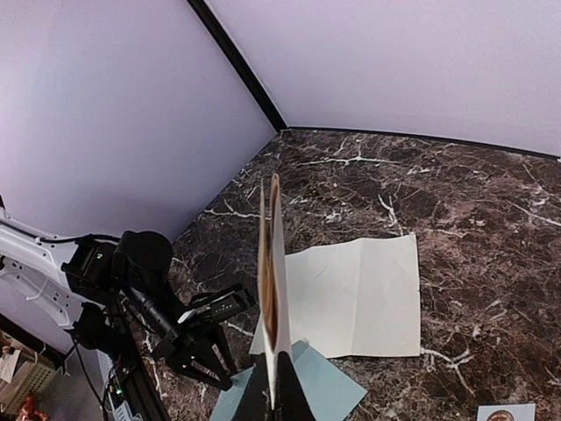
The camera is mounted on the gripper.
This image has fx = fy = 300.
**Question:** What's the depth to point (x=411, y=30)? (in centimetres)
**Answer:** 41.2 centimetres

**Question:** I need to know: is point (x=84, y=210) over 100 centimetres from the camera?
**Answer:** no

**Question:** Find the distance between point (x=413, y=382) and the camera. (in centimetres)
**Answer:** 28.2 centimetres

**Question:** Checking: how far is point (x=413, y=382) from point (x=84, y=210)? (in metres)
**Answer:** 0.777 metres

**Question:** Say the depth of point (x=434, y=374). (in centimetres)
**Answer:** 27.5 centimetres

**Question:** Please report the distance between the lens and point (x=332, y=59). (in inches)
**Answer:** 23.4 inches

